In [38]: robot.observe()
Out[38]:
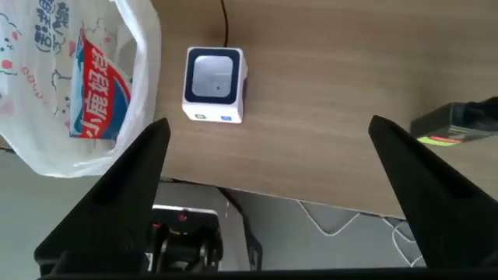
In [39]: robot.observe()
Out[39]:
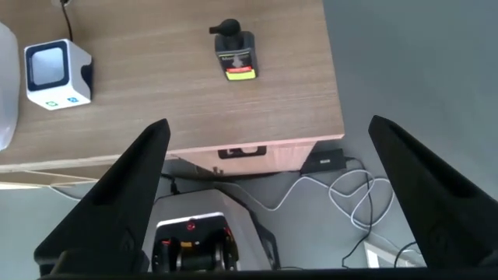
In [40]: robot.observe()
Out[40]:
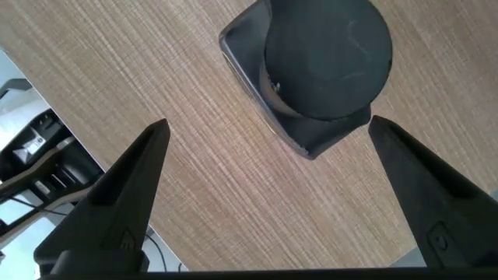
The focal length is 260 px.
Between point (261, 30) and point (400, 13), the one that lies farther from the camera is point (400, 13).
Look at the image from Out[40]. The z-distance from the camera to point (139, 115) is 7.4 in.
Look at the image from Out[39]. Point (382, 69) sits 49.4 in from the camera.
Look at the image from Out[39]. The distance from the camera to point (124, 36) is 21.5 in.
